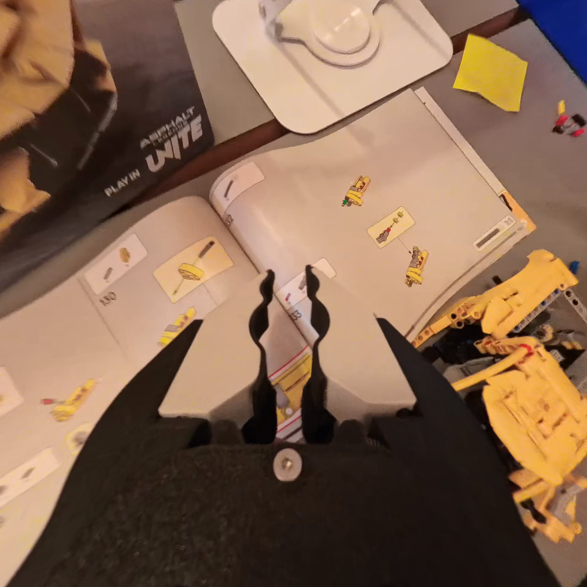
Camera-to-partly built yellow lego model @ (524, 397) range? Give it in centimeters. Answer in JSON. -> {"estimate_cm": 15.1}
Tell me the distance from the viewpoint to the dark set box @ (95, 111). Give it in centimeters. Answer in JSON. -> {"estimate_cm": 14.3}
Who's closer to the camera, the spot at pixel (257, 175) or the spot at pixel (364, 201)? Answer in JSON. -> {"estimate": "spot at pixel (257, 175)"}
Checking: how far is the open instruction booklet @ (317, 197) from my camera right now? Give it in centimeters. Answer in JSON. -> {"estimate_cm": 20.8}
